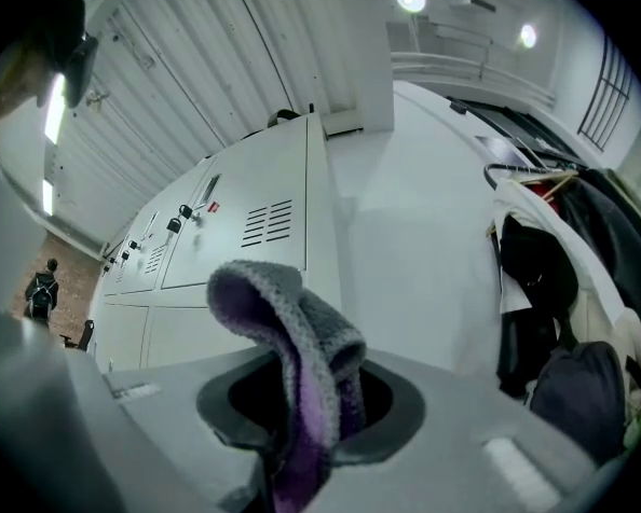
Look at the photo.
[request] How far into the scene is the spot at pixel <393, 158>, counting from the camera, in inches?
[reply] 34.3 inches
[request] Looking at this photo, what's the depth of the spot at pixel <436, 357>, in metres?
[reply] 0.409 metres
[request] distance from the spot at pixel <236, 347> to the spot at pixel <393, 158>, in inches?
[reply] 44.7 inches
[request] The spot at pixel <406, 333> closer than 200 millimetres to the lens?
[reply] No
